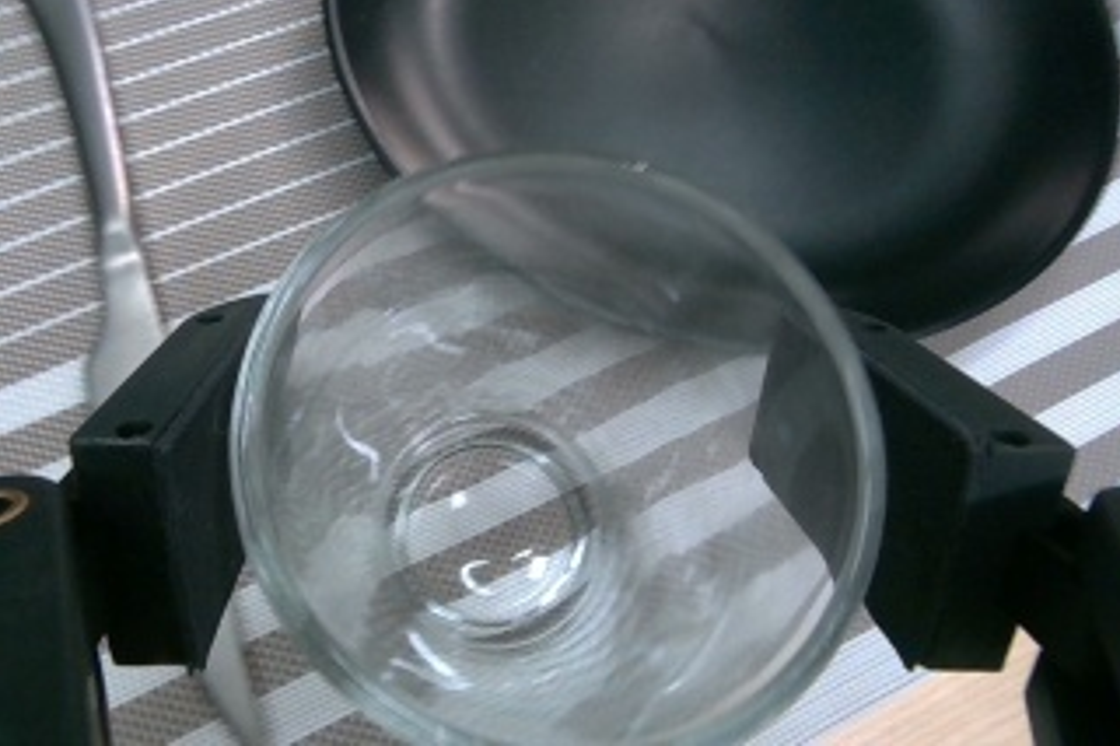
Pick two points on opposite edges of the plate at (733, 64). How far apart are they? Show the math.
Real span ≈ 19.0 cm
Edges: (365, 119), (1118, 119)
Span in the image = 1118 − 365 = 753 px
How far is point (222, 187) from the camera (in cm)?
20.2
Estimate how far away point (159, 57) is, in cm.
21.6
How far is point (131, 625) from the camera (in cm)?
7.5
